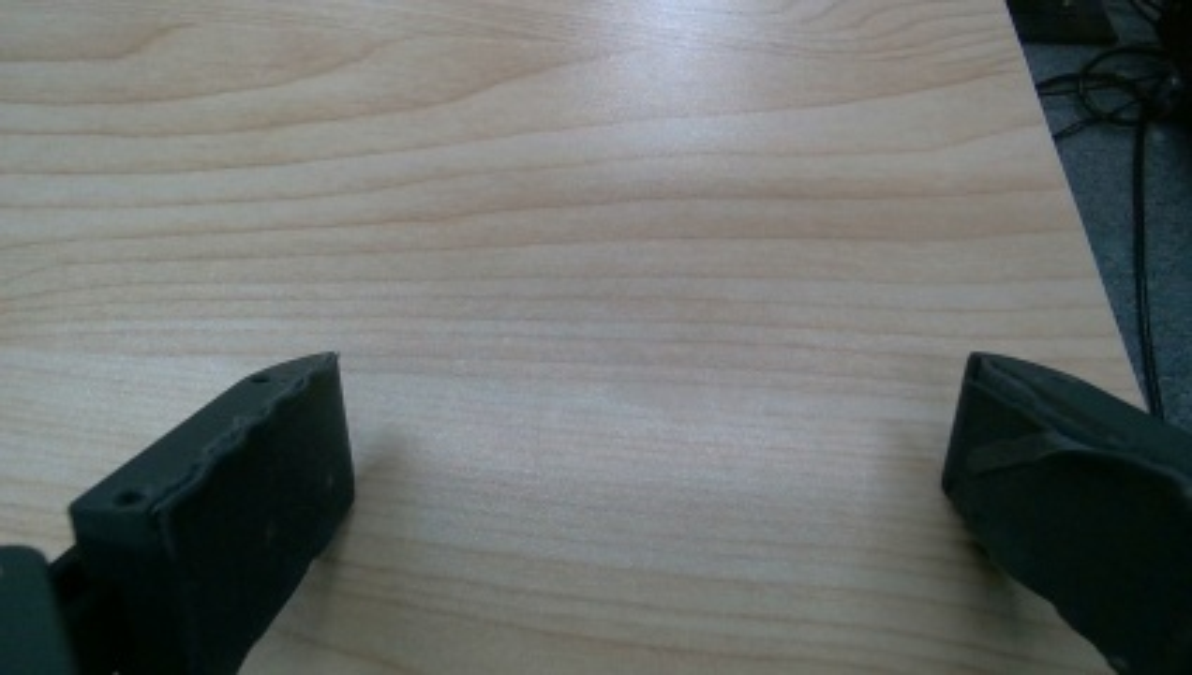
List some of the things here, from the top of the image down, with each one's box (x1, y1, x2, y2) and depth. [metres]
black cable: [1077, 45, 1170, 127]; 1.167 m
black cable: [1133, 118, 1167, 419]; 1.089 m

